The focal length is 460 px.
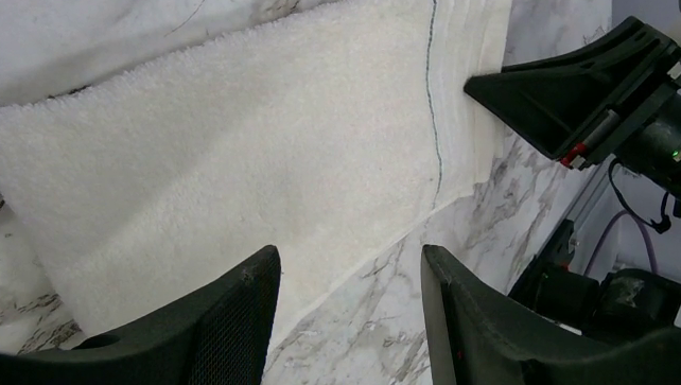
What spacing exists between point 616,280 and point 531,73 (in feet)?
0.968

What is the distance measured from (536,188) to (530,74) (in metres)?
0.222

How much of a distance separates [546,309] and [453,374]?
480 mm

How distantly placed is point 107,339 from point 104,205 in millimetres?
107

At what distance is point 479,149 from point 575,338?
29.8cm

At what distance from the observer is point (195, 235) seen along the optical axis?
0.201 m

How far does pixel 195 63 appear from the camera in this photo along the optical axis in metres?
0.189

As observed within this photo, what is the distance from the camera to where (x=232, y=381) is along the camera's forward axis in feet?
0.320

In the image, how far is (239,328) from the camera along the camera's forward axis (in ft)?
0.334

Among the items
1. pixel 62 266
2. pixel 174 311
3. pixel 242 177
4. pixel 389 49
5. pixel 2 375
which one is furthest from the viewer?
pixel 389 49

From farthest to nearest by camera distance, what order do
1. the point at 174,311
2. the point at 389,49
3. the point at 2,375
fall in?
the point at 389,49 → the point at 174,311 → the point at 2,375

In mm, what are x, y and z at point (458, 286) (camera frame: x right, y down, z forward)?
(27, 22, 103)

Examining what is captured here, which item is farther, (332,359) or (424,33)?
(332,359)

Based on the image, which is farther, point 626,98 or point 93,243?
point 626,98

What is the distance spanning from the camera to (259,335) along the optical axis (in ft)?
0.395

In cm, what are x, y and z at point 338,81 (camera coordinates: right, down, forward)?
(0.0, -5.8, 24.1)

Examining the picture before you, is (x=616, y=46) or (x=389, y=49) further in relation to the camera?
(x=616, y=46)

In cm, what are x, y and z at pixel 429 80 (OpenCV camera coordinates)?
(5.7, -7.2, 29.3)

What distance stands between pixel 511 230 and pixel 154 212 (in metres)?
0.384

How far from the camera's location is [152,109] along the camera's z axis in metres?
0.178

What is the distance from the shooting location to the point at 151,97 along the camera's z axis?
17.7cm

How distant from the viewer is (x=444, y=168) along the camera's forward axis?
0.328 m

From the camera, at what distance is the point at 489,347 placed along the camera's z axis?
7.0 centimetres
